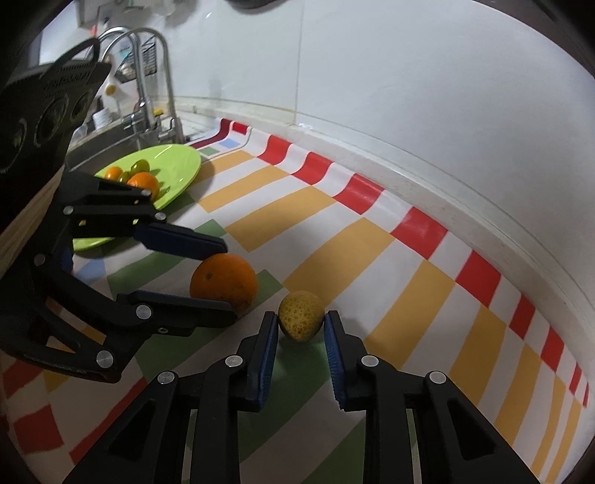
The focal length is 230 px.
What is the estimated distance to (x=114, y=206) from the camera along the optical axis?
10.0 cm

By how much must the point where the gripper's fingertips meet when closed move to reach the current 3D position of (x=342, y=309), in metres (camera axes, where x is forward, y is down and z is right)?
(0.019, -0.001, 0.027)

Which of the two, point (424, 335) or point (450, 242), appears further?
point (450, 242)

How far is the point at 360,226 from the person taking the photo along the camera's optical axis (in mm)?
204

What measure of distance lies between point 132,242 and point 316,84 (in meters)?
0.261

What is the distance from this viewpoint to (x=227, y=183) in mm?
242

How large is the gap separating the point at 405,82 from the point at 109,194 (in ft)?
0.828

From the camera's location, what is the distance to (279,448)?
89 mm

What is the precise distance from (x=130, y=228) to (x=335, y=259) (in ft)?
0.480

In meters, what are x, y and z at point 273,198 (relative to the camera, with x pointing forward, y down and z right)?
(0.225, -0.057, -0.028)

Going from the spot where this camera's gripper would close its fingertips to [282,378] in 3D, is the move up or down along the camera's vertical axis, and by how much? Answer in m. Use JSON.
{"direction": "down", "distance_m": 0.032}

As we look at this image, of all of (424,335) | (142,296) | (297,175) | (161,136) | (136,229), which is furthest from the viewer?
(161,136)

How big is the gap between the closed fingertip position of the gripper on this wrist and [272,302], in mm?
29

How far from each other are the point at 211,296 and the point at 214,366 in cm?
5.1

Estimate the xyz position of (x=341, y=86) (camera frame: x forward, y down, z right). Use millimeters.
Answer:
(195, -182, 44)

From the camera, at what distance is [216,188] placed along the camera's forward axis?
0.233 metres

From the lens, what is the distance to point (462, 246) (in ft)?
0.583

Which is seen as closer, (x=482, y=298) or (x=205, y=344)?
(x=205, y=344)

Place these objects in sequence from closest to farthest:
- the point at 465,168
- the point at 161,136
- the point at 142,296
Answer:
the point at 142,296 < the point at 465,168 < the point at 161,136

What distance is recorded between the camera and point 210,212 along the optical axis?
205 millimetres

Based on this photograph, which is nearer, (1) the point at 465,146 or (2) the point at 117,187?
(2) the point at 117,187

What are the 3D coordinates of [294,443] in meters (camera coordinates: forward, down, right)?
(0.091, 0.098, -0.003)

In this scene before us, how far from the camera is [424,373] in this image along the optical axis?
11.8 centimetres

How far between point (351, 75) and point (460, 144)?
0.423ft

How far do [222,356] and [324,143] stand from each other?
236mm

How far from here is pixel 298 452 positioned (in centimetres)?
8.7

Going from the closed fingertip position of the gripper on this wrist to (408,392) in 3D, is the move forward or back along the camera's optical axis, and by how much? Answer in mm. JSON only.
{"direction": "back", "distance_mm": 66}
